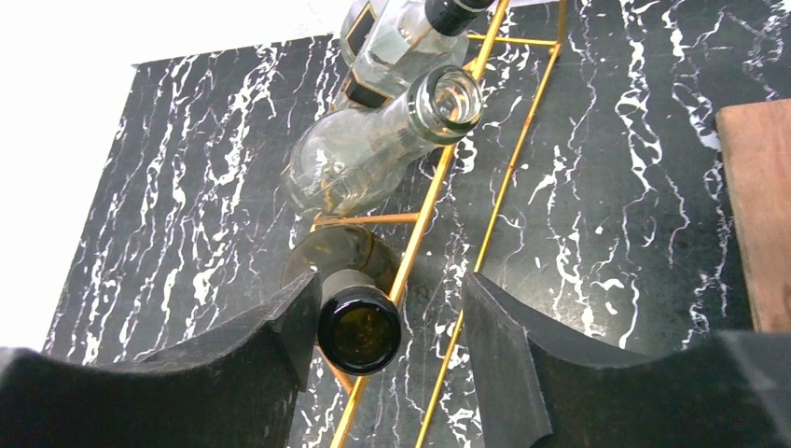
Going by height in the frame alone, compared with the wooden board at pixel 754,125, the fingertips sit lower.
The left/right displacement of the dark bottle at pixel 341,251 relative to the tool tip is 2.3 centimeters left.
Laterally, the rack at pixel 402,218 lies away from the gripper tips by 1.2 centimeters right.
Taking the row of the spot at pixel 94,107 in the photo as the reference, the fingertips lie below it.
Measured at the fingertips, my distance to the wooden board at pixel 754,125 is 36.3 centimeters.
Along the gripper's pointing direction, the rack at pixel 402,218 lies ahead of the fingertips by 5.6 centimeters.
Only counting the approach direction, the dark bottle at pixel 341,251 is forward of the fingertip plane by 5.9 centimeters.
